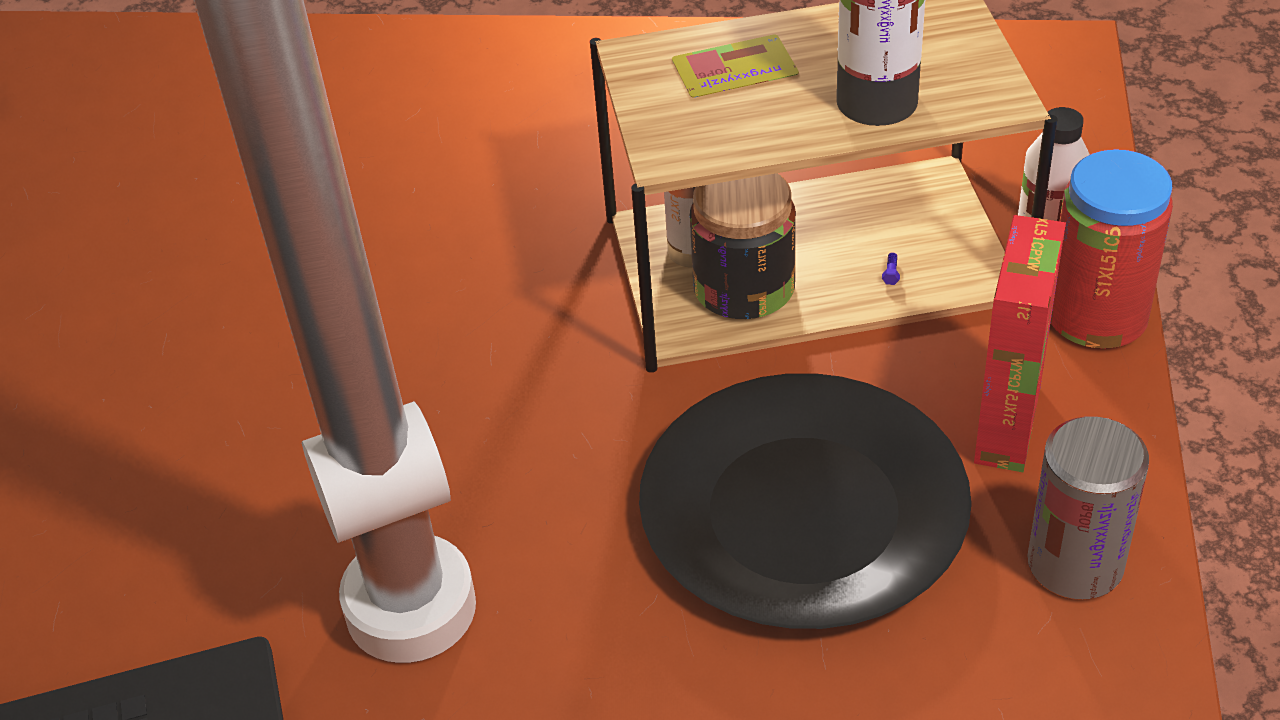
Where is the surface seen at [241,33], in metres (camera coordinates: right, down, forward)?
(-0.199, -0.163, 0.875)

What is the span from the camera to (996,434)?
1264 millimetres

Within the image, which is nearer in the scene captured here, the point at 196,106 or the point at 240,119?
the point at 240,119

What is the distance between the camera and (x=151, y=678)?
118.9 centimetres

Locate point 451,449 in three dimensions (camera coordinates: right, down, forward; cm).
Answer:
(-14.3, 6.8, 133.4)

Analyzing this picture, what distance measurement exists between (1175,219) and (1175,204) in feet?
0.111

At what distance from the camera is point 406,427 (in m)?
1.096

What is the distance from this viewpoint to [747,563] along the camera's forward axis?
123.7cm

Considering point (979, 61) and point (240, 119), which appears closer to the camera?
point (240, 119)

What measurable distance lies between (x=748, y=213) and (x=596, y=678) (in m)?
0.377

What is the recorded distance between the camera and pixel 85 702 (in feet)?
3.868

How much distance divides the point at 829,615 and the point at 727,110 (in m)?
0.381

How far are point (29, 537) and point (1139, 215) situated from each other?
84.5 cm

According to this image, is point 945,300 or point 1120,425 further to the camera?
point 945,300

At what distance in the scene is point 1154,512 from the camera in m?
1.253

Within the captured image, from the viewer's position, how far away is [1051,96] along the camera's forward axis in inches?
62.54

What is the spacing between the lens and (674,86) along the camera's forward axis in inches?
52.21
